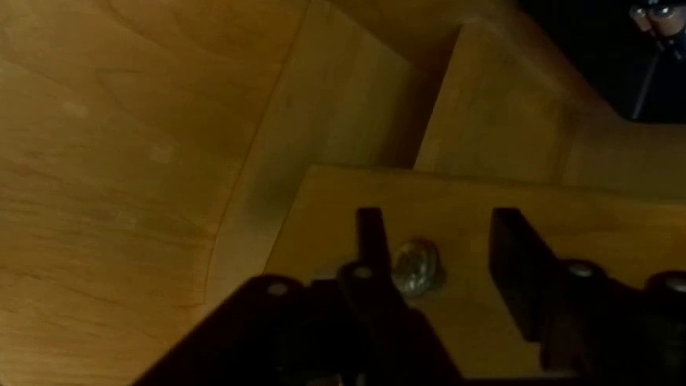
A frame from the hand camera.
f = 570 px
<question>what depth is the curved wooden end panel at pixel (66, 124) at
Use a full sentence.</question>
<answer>The curved wooden end panel at pixel (66, 124) lies at roughly 32.3 centimetres from the camera.</answer>
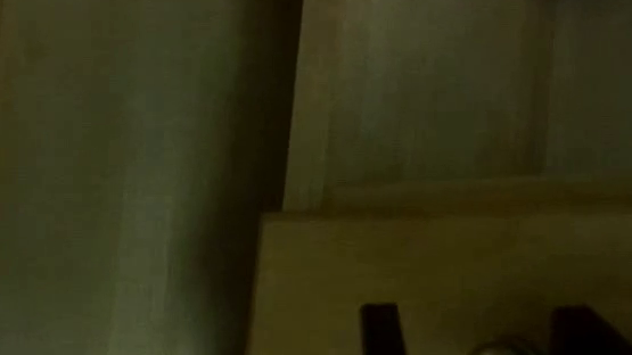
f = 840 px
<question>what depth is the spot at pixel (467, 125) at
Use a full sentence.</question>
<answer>The spot at pixel (467, 125) lies at roughly 32.1 centimetres from the camera.</answer>
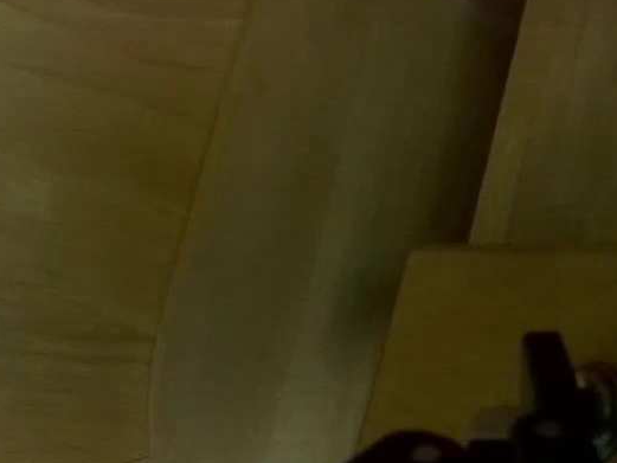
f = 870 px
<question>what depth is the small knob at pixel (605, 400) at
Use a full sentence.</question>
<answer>The small knob at pixel (605, 400) lies at roughly 16.1 centimetres from the camera.</answer>
